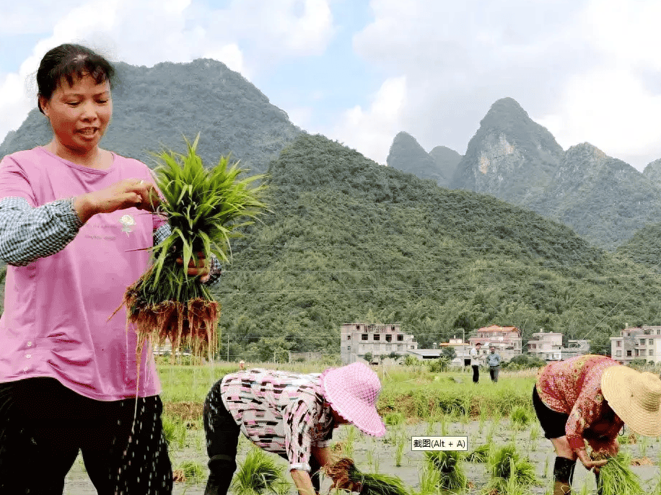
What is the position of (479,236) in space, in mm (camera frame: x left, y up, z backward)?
(-10557, 748, -72526)

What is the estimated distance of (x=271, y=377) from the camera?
217 inches

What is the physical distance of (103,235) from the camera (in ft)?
9.48

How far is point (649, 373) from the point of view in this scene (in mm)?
5475

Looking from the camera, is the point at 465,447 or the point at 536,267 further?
the point at 536,267

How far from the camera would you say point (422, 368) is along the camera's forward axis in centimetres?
3056

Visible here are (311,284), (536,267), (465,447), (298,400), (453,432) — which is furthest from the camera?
(536,267)

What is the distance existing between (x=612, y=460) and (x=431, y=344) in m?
52.1

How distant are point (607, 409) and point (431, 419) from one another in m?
8.61

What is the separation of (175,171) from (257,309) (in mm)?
51406

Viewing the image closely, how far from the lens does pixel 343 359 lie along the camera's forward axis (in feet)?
149

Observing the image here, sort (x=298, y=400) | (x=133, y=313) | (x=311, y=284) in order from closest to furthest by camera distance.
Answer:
(x=133, y=313) < (x=298, y=400) < (x=311, y=284)

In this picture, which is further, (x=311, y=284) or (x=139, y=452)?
(x=311, y=284)

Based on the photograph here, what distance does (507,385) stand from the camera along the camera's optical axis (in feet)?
62.3

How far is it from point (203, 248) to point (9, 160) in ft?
1.83

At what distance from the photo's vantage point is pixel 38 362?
2752 millimetres

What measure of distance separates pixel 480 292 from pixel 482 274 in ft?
10.7

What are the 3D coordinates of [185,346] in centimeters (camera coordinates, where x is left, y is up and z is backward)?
(37, -26, -280)

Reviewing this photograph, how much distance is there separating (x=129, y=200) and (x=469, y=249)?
68.6 meters

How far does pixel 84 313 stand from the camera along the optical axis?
2.80 metres

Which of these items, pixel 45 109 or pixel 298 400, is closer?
pixel 45 109

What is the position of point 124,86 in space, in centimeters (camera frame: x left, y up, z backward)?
(62, 49, -325)

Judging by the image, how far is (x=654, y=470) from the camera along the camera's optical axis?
26.0 feet
